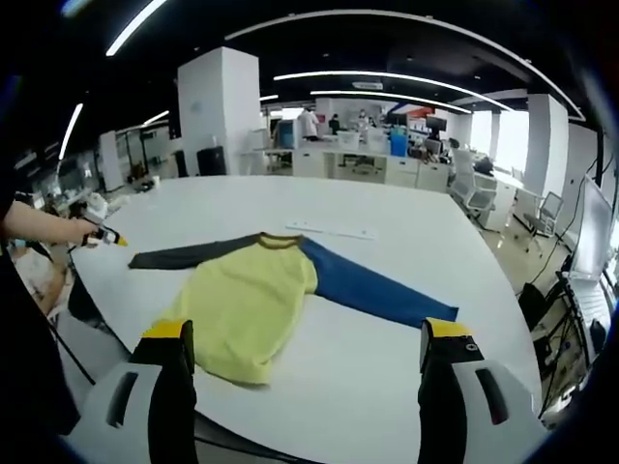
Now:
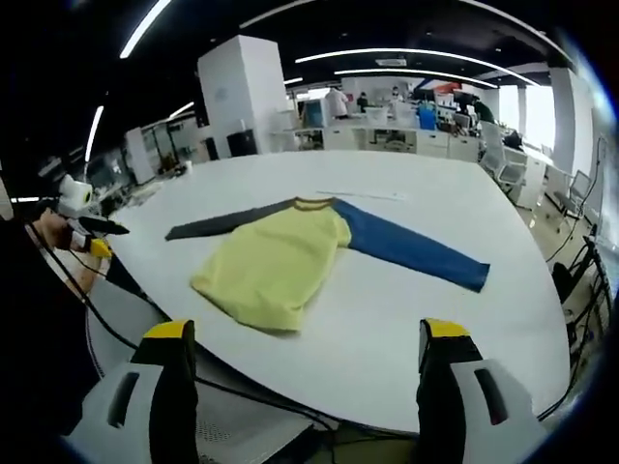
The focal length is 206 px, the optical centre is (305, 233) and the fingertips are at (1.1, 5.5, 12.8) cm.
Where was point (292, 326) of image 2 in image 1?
[261, 380]
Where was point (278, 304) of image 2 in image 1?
[245, 357]
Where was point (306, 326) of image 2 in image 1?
[275, 378]
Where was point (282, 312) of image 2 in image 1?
[250, 366]
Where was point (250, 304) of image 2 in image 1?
[217, 355]
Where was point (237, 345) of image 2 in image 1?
[207, 393]
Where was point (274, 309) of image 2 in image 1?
[242, 362]
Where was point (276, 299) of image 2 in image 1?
[243, 351]
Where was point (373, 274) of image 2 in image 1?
[341, 322]
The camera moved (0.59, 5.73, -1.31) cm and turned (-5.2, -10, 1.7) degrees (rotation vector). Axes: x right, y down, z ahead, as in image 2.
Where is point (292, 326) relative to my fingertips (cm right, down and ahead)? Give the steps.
In image 1: (261, 380)
Lens distortion: too large to triangulate
Depth by eye ≈ 28.6 cm
Right of the camera ≈ -1.9 cm
Down from the camera ≈ 14.1 cm
From the fingertips = (right, down, depth) − fingertips = (-1.9, 14.1, 28.6) − (1.1, 5.5, 12.8) = (-3.0, 8.6, 15.8) cm
Between the fingers? no
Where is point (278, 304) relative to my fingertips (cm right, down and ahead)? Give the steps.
In image 1: (245, 357)
Lens distortion: too large to triangulate
Depth by eye ≈ 31.9 cm
Right of the camera ≈ -4.5 cm
Down from the camera ≈ 11.7 cm
From the fingertips = (right, down, depth) − fingertips = (-4.5, 11.7, 31.9) − (1.1, 5.5, 12.8) = (-5.6, 6.2, 19.1) cm
Between the fingers? no
